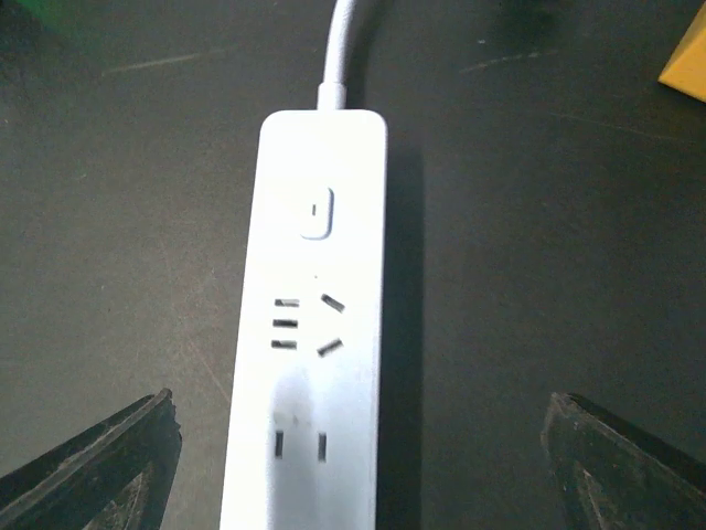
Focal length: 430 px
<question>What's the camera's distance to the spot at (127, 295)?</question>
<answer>169 millimetres</answer>
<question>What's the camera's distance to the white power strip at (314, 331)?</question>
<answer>131 millimetres</answer>
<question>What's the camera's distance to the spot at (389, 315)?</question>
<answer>158 millimetres</answer>
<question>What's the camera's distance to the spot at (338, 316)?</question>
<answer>132 millimetres</answer>
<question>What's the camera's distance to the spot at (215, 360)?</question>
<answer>160 millimetres</answer>
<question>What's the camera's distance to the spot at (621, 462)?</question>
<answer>71 millimetres</answer>
